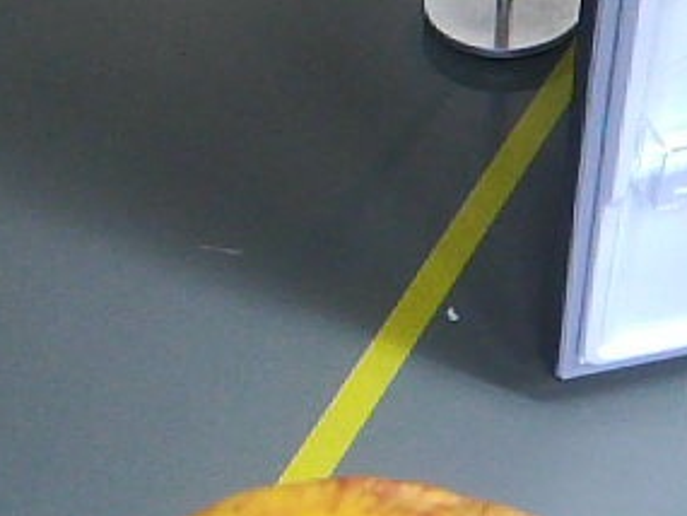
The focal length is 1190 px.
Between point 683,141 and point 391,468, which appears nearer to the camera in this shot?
point 683,141

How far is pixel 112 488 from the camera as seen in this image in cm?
145.6

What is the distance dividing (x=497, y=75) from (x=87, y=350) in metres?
0.788

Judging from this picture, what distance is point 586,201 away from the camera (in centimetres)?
121.1

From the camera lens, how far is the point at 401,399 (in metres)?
1.503

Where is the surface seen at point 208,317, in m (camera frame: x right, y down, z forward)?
(-0.185, 0.082, 1.630)

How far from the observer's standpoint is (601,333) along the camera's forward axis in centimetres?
138.2

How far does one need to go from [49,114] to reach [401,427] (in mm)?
862

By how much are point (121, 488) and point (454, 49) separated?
93.6 centimetres

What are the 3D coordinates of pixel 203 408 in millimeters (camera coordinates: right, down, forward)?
(-180, 195, 1525)

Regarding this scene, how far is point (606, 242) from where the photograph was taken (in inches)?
49.27

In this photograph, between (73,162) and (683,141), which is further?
(73,162)

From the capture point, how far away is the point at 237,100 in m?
1.947

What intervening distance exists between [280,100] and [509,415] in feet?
2.353

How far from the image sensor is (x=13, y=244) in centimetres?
176.7

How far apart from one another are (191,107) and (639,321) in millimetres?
871

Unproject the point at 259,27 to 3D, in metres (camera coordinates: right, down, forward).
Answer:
(-0.144, -0.392, 2.077)

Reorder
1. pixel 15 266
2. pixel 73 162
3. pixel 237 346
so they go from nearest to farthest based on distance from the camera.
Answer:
pixel 237 346 → pixel 15 266 → pixel 73 162

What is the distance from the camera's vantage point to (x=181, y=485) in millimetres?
1446

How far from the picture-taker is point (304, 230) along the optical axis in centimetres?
172.7

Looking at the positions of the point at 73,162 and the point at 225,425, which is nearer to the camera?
the point at 225,425

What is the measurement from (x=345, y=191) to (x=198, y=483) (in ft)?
1.743

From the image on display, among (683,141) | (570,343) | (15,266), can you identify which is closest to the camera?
(683,141)
